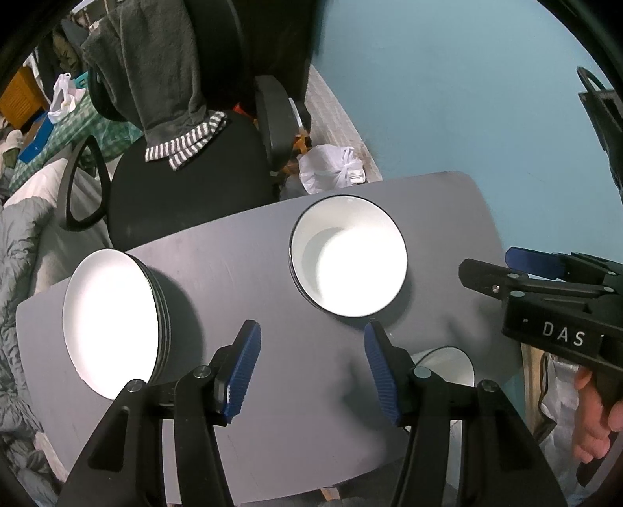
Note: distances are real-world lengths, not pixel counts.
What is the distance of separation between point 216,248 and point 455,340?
329 millimetres

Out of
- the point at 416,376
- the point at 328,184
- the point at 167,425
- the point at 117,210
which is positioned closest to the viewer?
the point at 416,376

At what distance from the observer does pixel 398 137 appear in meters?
0.507

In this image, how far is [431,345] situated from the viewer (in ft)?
0.871

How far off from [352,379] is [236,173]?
1.598 feet

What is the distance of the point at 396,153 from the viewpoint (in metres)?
0.540

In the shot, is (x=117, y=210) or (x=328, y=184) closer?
(x=117, y=210)

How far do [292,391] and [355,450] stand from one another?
4.61 inches

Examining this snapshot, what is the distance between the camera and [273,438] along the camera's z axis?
0.215 meters

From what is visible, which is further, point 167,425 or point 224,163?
point 224,163

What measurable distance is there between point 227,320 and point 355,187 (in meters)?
0.228

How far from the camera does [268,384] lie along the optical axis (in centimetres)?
23.3

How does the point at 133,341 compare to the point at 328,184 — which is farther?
the point at 328,184

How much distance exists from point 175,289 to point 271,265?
0.387 feet

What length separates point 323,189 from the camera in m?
0.702

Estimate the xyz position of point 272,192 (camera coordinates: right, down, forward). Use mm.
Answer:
(-90, -142, 548)

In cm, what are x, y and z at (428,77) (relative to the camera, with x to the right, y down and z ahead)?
(22.2, -33.7, 33.1)

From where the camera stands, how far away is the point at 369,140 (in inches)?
24.86

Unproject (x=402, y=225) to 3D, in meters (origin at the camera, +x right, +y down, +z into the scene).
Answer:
(0.119, -0.037, 0.302)

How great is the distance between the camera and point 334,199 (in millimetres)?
214

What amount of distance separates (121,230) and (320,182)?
564mm

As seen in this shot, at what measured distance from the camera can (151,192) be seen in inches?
19.30

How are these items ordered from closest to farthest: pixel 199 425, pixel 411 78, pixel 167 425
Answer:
pixel 199 425 → pixel 167 425 → pixel 411 78
